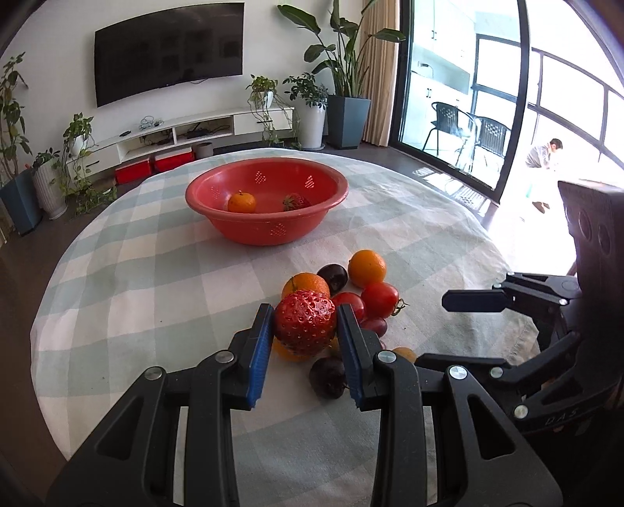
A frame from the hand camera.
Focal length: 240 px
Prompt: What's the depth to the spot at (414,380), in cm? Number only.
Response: 6.2

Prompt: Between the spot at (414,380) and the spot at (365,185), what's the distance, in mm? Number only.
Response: 398

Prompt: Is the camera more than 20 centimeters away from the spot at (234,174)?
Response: Yes.

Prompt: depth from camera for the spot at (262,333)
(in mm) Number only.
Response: 93

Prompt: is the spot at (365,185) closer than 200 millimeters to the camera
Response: No.

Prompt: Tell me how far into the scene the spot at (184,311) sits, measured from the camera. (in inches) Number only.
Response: 7.8

